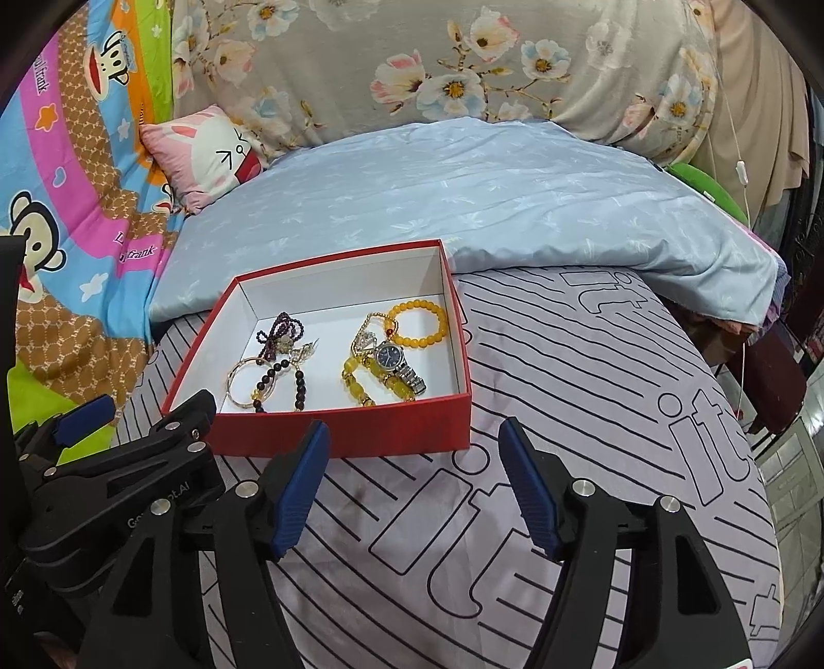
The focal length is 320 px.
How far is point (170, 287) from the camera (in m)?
0.390
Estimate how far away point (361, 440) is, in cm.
19.8
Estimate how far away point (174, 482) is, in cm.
8.1
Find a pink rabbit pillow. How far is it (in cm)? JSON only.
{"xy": [204, 154], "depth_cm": 63.3}
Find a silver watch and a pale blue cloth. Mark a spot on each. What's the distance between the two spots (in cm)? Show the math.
Silver watch: at (390, 358), depth ≈ 26.1 cm
Pale blue cloth: at (513, 193), depth ≈ 44.6 cm
Difference across the image ≈ 30.7 cm
Depth difference = 44.6 − 26.1 = 18.5 cm
Total distance = √(difference across the image² + depth difference²) = √(30.7² + 18.5²) = 35.8 cm
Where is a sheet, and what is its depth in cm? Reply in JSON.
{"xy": [416, 565], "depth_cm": 16.1}
